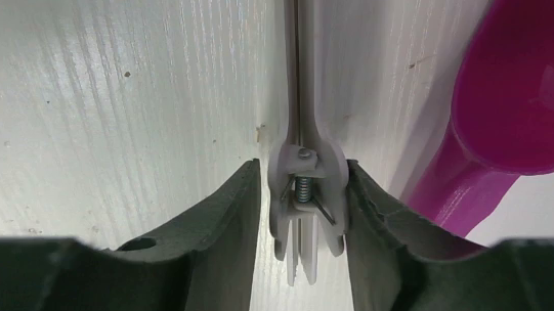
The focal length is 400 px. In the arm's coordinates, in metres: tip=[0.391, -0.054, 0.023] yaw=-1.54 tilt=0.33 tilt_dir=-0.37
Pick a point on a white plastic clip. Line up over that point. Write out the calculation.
White plastic clip: at (307, 172)
Going straight down, the gripper lands at: (301, 168)
Error right in the image ≈ 0.001 m
Error up in the image ≈ 0.009 m
Image right, in the arm's axes = (cos(yaw), sin(yaw)) = (cos(-1.54), sin(-1.54)) = (0.031, -1.000)
Image up, in the arm's axes = (-sin(yaw), cos(yaw)) = (1.000, 0.031)
Move = error right × image right + error up × image up = 0.001 × (0.031, -1.000) + 0.009 × (1.000, 0.031) = (0.009, -0.001) m
Target = tip + move = (0.391, -0.054) + (0.009, -0.001) = (0.400, -0.055) m
Distance to move = √(0.009² + (-0.001)²) = 0.009 m
Lined up before moving (within 0.02 m)? 0.009 < 0.02, so yes
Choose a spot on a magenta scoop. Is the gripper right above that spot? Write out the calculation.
Magenta scoop: at (544, 98)
Going straight down, the gripper lands at: (301, 168)
Error right in the image ≈ 0.069 m
Error up in the image ≈ 0.038 m
Image right, in the arm's axes = (cos(yaw), sin(yaw)) = (cos(-1.54), sin(-1.54)) = (0.031, -1.000)
Image up, in the arm's axes = (-sin(yaw), cos(yaw)) = (1.000, 0.031)
Move = error right × image right + error up × image up = 0.069 × (0.031, -1.000) + 0.038 × (1.000, 0.031) = (0.040, -0.068) m
Target = tip + move = (0.391, -0.054) + (0.040, -0.068) = (0.431, -0.122) m
Distance to move = √(0.040² + (-0.068)²) = 0.079 m
Lined up (within 0.02 m)? 0.079 ≥ 0.02, so no
